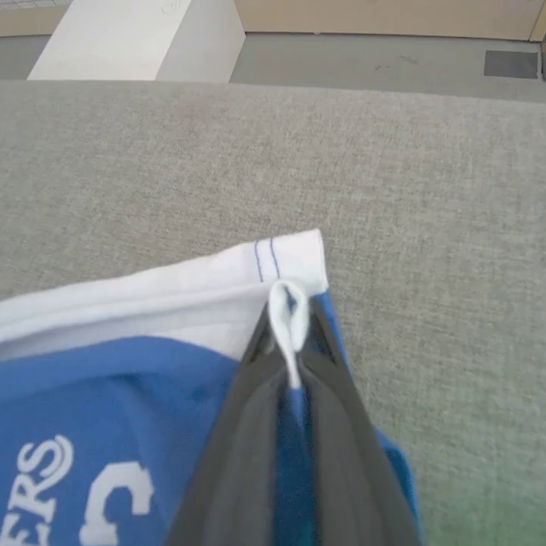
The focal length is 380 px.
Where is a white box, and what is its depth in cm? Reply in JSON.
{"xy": [142, 38], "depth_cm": 48.8}
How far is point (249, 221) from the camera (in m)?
0.121
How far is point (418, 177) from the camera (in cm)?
11.7
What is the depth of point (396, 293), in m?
0.102
